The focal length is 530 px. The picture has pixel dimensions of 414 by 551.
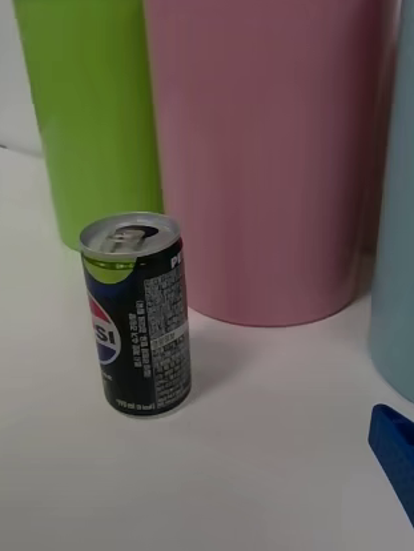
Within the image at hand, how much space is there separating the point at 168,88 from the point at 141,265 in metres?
0.133

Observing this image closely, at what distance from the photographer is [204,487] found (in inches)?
9.82

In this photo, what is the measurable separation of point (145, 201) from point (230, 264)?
134 mm

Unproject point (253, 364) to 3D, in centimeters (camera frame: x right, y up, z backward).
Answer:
(2.9, -5.6, -33.2)

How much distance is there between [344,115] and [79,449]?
0.235 metres

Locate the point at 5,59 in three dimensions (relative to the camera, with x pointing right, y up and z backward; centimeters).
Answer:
(-28.9, 31.1, -73.3)

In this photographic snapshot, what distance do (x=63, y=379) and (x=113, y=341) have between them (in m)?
0.077

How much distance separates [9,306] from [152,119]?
0.188 meters

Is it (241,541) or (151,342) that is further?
(151,342)

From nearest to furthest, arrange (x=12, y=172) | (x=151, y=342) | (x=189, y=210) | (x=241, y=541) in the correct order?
(x=241, y=541) → (x=151, y=342) → (x=189, y=210) → (x=12, y=172)

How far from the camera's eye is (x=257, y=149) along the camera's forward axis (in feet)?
1.006

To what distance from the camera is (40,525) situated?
23.3 centimetres

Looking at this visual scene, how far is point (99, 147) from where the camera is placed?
42.4 centimetres

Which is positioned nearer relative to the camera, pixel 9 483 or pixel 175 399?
pixel 9 483

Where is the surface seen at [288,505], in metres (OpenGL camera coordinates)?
(0.037, -0.105, -0.240)

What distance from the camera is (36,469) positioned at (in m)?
0.261

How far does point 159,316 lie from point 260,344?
109mm

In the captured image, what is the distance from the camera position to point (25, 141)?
0.784 m

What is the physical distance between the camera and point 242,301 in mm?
360

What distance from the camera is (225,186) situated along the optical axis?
0.325 m

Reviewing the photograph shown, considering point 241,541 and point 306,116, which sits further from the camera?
point 306,116

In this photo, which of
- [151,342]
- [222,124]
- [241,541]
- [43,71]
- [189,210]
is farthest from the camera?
[43,71]

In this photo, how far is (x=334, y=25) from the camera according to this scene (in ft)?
0.898
